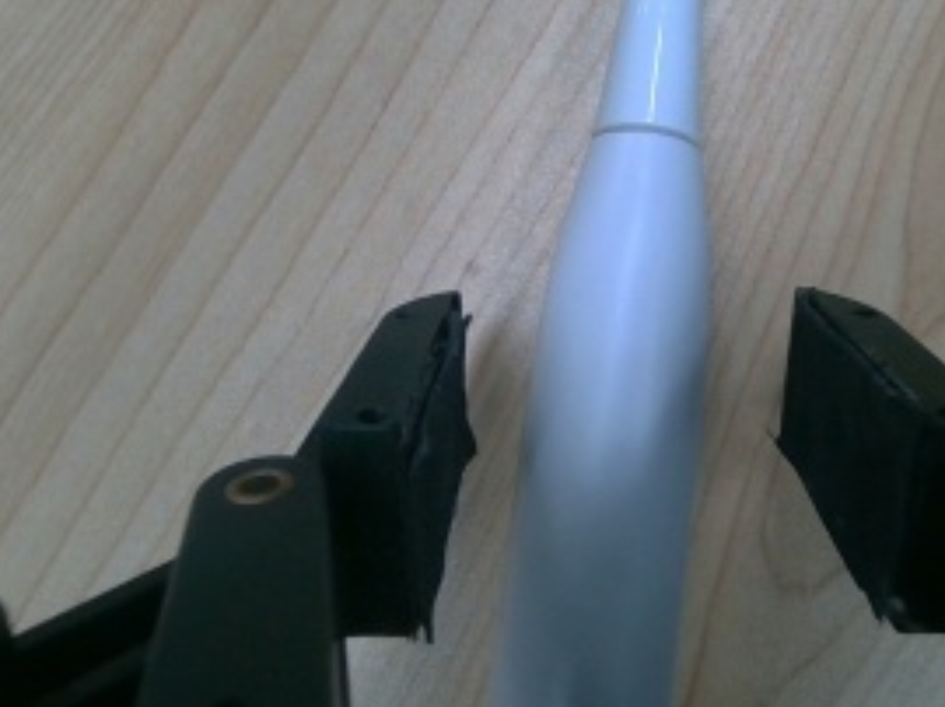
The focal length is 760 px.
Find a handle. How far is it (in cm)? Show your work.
Location: (614, 397)
Opposite edges: (547, 302), (706, 321)
Apparent size = √((706 - 547)² + (321 - 302)²) = 160 px
Actual size ≈ 2.3 cm
Depth = focal length × actual size / apparent size = 760 × 2.3 / 160 = 10.9 cm
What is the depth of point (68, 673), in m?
0.06
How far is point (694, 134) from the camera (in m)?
0.12
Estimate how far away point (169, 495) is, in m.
0.12
